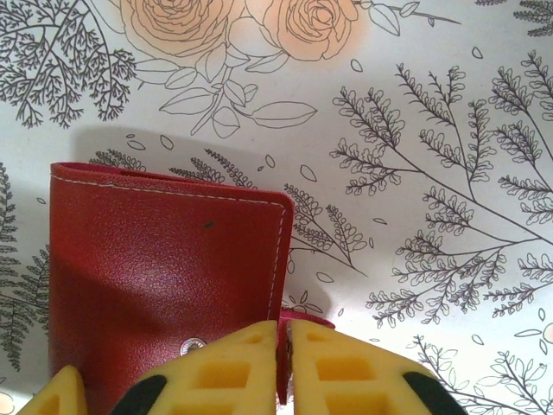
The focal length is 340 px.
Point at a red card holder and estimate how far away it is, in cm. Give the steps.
Pixel: (164, 261)
Opposite edges: (50, 288), (282, 292)
Size in the image = sqrt((282 - 50)^2 + (292 - 288)^2) = 232 px
Real size: about 7.1 cm
Distance from the camera = focal length * real size / size in the image = 340 * 7.1 / 232 = 10.4 cm
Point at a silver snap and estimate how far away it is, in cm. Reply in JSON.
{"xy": [188, 343], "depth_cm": 10.3}
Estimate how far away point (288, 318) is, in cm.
11.4
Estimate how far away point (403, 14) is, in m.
0.103
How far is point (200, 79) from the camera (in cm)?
10.7
